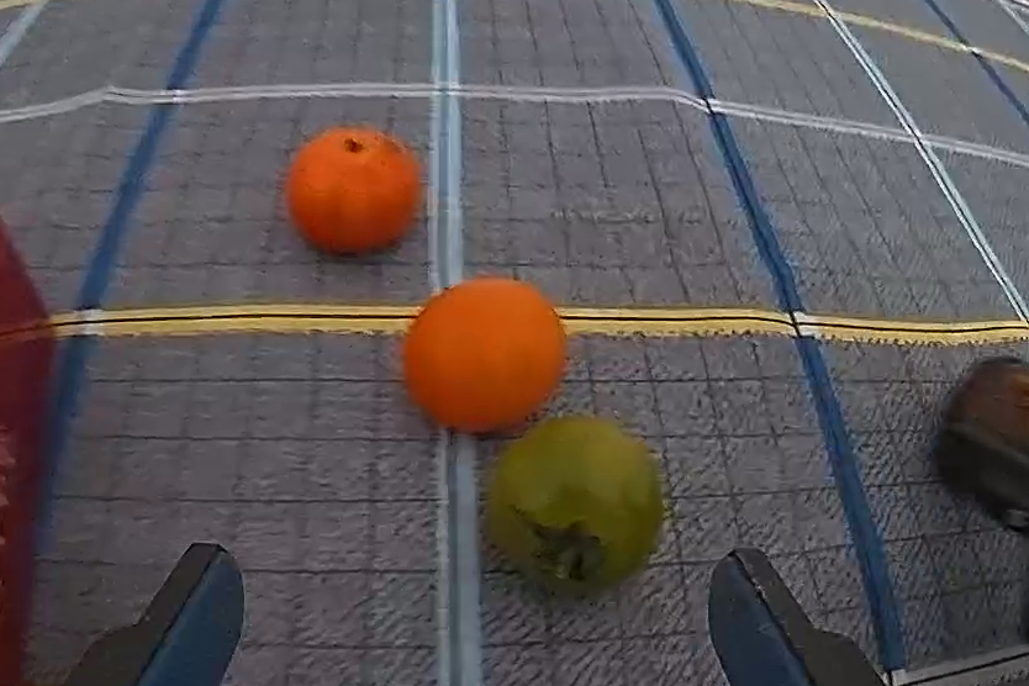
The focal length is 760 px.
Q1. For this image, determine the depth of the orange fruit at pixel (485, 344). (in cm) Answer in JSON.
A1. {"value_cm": 16.5}

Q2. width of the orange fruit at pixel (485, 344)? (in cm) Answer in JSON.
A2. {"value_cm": 3.7}

